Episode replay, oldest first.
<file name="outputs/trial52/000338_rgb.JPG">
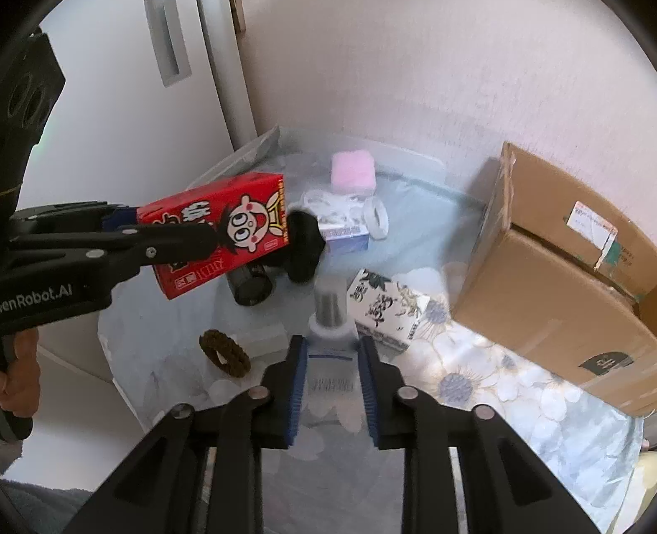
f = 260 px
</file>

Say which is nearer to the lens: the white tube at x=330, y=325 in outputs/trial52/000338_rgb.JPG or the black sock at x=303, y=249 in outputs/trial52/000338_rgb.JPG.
The white tube
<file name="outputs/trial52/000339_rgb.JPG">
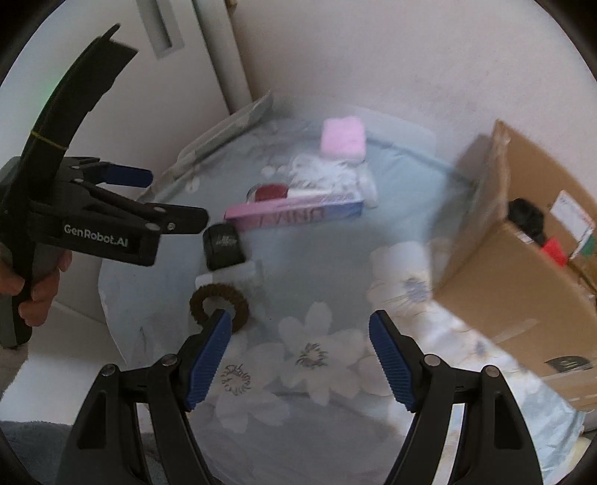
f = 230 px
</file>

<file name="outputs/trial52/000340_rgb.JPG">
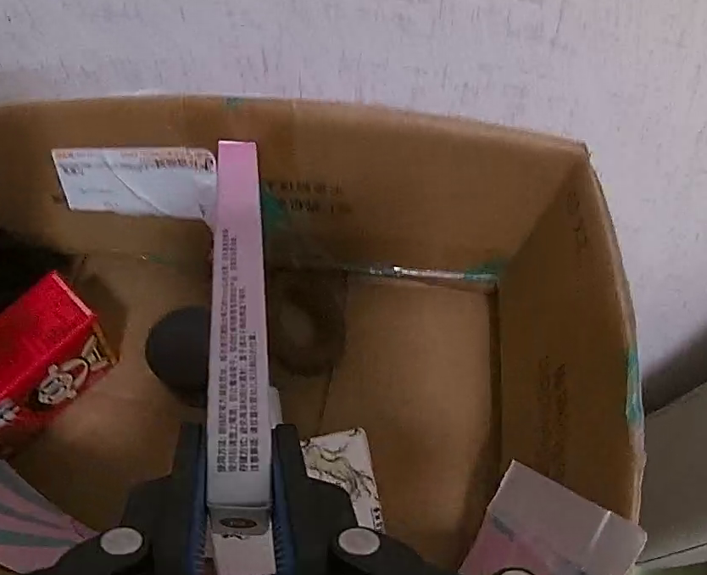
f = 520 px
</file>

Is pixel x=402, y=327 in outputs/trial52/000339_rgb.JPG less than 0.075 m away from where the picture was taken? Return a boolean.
False
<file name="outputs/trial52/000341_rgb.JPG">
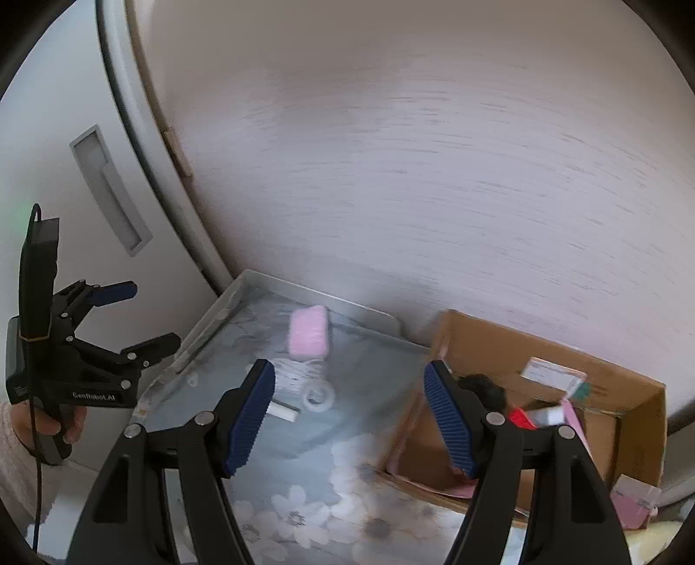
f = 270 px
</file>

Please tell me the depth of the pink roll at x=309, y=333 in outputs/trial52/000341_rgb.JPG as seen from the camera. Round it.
Around 0.33 m
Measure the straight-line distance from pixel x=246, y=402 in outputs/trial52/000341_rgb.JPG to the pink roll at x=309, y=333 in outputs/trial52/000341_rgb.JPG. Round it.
Around 0.25 m
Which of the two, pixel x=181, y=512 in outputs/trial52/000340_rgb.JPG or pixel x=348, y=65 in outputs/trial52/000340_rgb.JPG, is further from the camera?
Pixel x=348, y=65 in outputs/trial52/000340_rgb.JPG
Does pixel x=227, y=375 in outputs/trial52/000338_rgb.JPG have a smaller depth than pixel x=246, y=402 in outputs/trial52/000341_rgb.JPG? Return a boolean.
False
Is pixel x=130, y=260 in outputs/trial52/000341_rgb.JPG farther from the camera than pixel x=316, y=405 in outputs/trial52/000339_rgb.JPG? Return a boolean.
True
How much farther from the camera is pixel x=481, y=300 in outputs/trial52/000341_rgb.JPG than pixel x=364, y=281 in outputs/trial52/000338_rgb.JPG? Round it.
0.04 m
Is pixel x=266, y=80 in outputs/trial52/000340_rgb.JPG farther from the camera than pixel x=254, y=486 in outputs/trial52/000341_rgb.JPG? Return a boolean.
False
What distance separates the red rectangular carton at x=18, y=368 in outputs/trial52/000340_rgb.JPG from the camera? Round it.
Around 0.16 m
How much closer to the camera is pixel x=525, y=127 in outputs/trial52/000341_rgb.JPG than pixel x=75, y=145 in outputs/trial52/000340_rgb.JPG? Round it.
0.06 m
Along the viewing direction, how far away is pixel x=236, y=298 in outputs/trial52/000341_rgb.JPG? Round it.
Around 0.39 m
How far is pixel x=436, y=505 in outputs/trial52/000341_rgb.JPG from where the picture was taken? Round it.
Around 0.20 m
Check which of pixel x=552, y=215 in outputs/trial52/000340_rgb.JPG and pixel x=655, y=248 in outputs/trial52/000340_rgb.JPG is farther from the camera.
Pixel x=655, y=248 in outputs/trial52/000340_rgb.JPG
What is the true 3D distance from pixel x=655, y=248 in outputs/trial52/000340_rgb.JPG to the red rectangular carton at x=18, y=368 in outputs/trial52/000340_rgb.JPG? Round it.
Around 0.30 m
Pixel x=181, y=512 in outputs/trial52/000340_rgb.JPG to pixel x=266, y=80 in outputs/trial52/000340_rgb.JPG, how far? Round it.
Around 0.16 m
